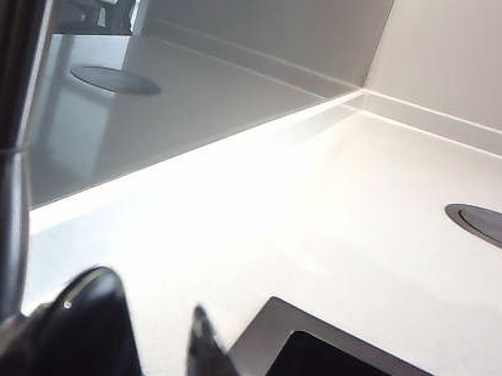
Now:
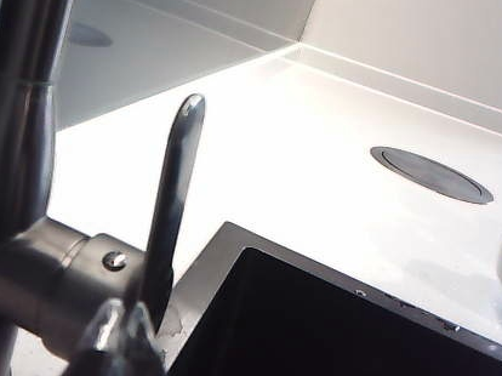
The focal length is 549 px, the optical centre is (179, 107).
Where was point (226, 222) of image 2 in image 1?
[272, 297]
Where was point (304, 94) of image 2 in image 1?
[369, 143]
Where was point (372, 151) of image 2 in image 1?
[448, 209]
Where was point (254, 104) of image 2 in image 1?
[311, 156]
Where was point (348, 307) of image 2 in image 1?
out of view
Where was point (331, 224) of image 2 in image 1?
[400, 300]
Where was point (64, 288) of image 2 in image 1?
out of view
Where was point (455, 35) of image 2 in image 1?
out of view
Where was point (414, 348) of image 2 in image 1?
out of view
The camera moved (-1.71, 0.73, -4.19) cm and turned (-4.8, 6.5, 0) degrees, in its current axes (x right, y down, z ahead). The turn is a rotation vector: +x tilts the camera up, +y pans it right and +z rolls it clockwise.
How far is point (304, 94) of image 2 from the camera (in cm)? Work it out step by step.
Match in image 1: (369, 143)
Lens distortion: small
Without the rotation = (369, 143) rotated by (4.8, -6.5, 0) degrees = (301, 96)
Parallax in x = 301 - 304 = -3 px, too small to triangulate
Estimated depth: about 108.1 cm
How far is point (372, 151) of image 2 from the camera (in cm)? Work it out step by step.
Match in image 1: (448, 209)
Lens distortion: small
Without the rotation = (448, 209) rotated by (4.8, -6.5, 0) degrees = (372, 158)
Parallax in y = 158 - 151 = 7 px, too small to triangulate
Estimated depth: about 81.8 cm
